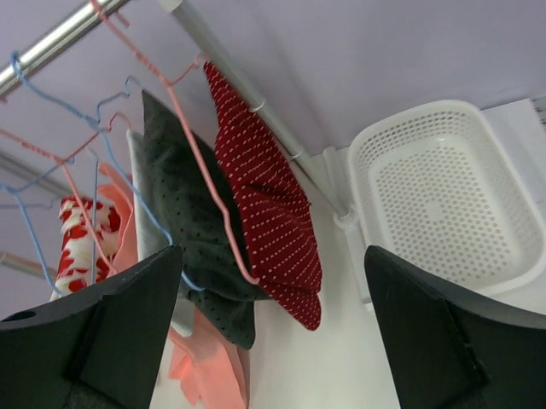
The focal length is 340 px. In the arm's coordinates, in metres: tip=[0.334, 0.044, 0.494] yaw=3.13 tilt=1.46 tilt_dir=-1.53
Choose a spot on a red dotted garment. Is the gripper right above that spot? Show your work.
Red dotted garment: pixel (265, 214)
Spot straight below the gripper: (418, 373)
Error right in the picture: about -0.101 m
Error up in the picture: about 0.147 m
Picture right, in the arm's axes = (cos(yaw), sin(yaw)) = (cos(3.13), sin(3.13)) = (-1.000, 0.012)
Picture up, in the arm's axes = (-sin(yaw), cos(yaw)) = (-0.012, -1.000)
Move = error right * picture right + error up * picture up = -0.101 * (-1.000, 0.012) + 0.147 * (-0.012, -1.000) = (0.099, -0.148) m
New position = tip + move = (0.334, 0.044) + (0.099, -0.148) = (0.433, -0.104) m
Distance to move = sqrt(0.099^2 + (-0.148)^2) = 0.178 m
Lined up (within 0.02 m)? 0.178 >= 0.02, so no
